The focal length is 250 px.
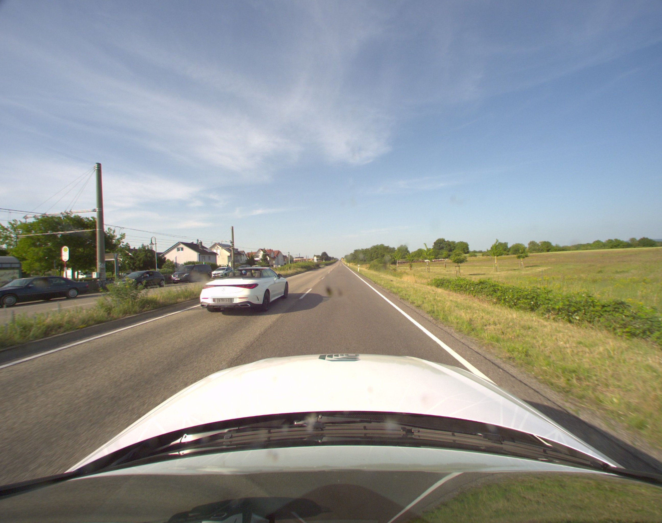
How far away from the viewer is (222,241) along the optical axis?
159ft

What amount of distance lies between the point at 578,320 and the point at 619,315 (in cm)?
103

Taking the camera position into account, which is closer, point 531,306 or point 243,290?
point 243,290

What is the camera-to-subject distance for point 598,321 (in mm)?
6781

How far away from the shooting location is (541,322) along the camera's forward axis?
248 inches

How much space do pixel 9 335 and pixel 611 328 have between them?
12.9 m

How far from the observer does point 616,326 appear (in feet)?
19.5

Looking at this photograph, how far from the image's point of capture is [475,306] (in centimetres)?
851

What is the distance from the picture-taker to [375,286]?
1556 centimetres

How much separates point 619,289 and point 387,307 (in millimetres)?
13700

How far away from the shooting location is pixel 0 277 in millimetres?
16265

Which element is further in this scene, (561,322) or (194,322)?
(561,322)

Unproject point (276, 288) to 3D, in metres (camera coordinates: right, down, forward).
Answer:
(-2.16, 1.02, 9.01)

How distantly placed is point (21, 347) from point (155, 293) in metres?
4.82

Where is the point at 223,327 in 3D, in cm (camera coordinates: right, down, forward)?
(-270, 160, 596)

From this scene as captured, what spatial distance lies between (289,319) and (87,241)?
40055mm

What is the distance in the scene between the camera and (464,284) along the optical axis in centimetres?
1408

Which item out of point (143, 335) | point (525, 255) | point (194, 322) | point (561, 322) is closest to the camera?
point (143, 335)

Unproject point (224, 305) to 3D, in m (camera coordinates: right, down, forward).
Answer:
(-2.62, 1.06, 5.81)

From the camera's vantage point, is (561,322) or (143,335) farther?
(561,322)

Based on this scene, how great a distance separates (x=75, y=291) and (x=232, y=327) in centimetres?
1594

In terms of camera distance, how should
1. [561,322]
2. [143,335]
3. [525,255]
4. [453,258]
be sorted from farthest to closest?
[525,255] > [453,258] > [561,322] > [143,335]

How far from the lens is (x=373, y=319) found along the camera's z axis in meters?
6.55
